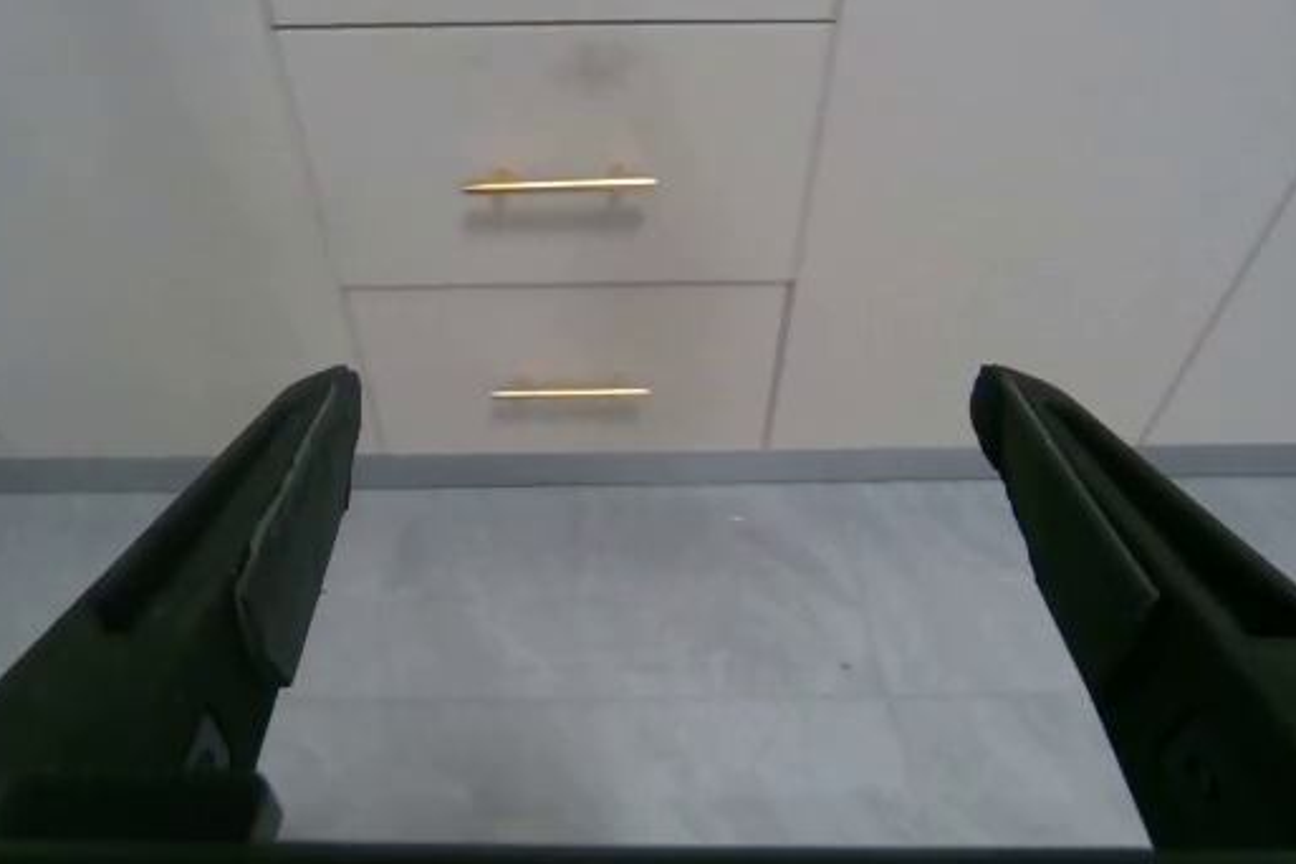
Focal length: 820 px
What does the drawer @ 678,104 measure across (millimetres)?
Around 218 mm
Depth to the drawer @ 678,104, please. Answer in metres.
Around 0.642 m
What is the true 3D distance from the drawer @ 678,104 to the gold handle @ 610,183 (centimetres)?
Around 8.1 cm
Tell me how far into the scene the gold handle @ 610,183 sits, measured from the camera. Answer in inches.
Around 26.3 in
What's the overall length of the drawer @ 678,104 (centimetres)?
Around 40.7 cm
